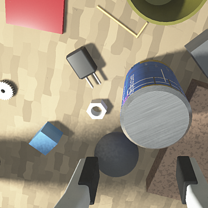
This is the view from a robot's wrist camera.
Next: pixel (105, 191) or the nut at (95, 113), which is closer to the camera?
The nut at (95, 113)
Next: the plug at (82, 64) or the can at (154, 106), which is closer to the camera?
The can
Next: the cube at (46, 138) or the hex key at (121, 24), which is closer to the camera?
The hex key
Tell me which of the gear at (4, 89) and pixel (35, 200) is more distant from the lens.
Pixel (35, 200)
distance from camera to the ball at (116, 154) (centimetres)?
Roughly 30.9 centimetres
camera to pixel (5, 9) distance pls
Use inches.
Roughly 11.8 inches
